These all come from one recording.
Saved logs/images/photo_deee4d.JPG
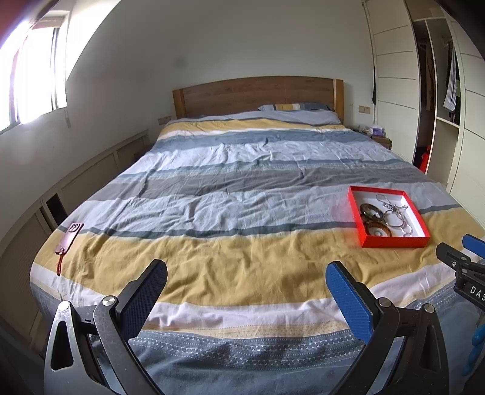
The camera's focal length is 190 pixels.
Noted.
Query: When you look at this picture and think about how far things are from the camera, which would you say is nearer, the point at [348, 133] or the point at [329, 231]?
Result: Of the point at [348, 133] and the point at [329, 231], the camera is closer to the point at [329, 231].
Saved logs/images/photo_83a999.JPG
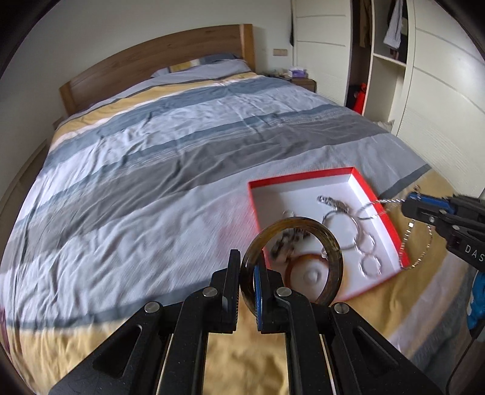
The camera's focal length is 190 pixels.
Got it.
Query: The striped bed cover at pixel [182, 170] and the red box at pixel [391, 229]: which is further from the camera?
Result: Looking at the striped bed cover at pixel [182, 170] and the red box at pixel [391, 229], the one further back is the striped bed cover.
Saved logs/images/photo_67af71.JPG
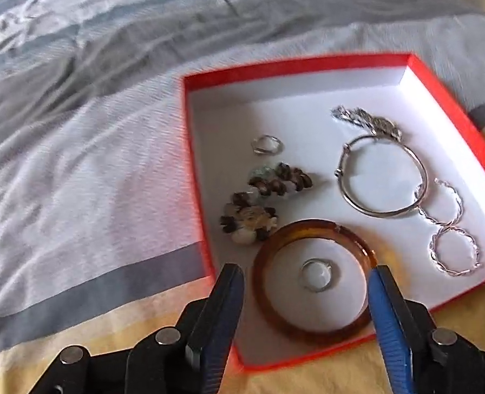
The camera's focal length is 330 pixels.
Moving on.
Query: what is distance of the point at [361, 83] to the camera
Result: The point at [361, 83] has a depth from the camera of 0.27 m.
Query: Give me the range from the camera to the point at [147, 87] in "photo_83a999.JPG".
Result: In camera coordinates, the point at [147, 87] in "photo_83a999.JPG" has a depth of 0.99 m.
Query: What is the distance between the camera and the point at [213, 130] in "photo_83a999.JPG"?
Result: The distance from the camera to the point at [213, 130] in "photo_83a999.JPG" is 0.52 m.
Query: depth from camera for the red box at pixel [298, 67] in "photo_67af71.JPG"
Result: The distance from the camera to the red box at pixel [298, 67] in "photo_67af71.JPG" is 0.25 m.
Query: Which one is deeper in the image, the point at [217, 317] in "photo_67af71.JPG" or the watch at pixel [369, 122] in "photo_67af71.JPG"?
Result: Ranking the watch at pixel [369, 122] in "photo_67af71.JPG" and the point at [217, 317] in "photo_67af71.JPG" by depth, the farther comes out as the watch at pixel [369, 122] in "photo_67af71.JPG".
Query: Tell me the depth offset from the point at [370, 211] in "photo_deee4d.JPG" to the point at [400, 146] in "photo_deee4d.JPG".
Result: From the camera, the point at [400, 146] in "photo_deee4d.JPG" is more distant than the point at [370, 211] in "photo_deee4d.JPG" by 0.92 m.
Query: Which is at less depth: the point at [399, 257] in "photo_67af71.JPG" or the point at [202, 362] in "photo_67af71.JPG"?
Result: Weighing the point at [399, 257] in "photo_67af71.JPG" against the point at [202, 362] in "photo_67af71.JPG" for camera distance, the nearer is the point at [202, 362] in "photo_67af71.JPG".
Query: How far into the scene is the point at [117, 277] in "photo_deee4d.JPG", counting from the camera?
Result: From where the picture was taken, the point at [117, 277] in "photo_deee4d.JPG" is about 0.32 m away.
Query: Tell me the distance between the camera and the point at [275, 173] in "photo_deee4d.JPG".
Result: The depth of the point at [275, 173] in "photo_deee4d.JPG" is 0.68 m.
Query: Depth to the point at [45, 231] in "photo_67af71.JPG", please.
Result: The camera sees the point at [45, 231] in "photo_67af71.JPG" at a depth of 0.21 m.
